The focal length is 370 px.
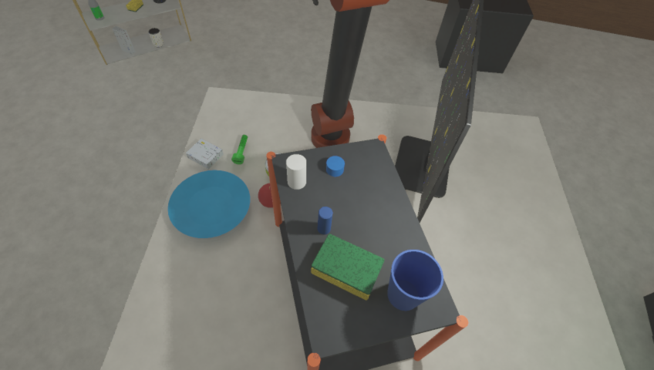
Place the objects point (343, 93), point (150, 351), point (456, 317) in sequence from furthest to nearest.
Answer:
1. point (343, 93)
2. point (150, 351)
3. point (456, 317)

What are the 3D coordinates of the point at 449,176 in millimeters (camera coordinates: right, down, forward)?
(391, -28, 1199)

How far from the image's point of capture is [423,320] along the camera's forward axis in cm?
63.0

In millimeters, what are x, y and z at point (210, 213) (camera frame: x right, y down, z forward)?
(-332, 83, 1072)

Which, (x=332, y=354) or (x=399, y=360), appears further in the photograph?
(x=399, y=360)

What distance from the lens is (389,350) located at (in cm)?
88.0

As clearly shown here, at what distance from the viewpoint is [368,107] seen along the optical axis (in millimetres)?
1359

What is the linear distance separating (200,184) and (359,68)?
1854 mm

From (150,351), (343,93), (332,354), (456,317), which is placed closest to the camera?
(332,354)

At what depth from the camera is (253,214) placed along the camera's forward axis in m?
1.083

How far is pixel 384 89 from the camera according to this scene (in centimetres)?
254.6

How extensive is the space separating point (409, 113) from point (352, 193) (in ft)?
2.257

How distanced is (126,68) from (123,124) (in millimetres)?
533

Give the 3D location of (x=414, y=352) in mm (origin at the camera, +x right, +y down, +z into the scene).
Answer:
(206, 394, 880)

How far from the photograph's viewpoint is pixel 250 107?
1329mm

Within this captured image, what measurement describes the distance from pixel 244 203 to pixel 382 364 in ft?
1.828

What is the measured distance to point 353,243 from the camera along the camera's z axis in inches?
27.76

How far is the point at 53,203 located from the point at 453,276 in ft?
6.484

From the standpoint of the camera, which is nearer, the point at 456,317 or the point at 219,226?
the point at 456,317

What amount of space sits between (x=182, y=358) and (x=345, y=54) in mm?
804

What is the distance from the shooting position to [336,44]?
34.67 inches

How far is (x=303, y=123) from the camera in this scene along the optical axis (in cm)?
129.7
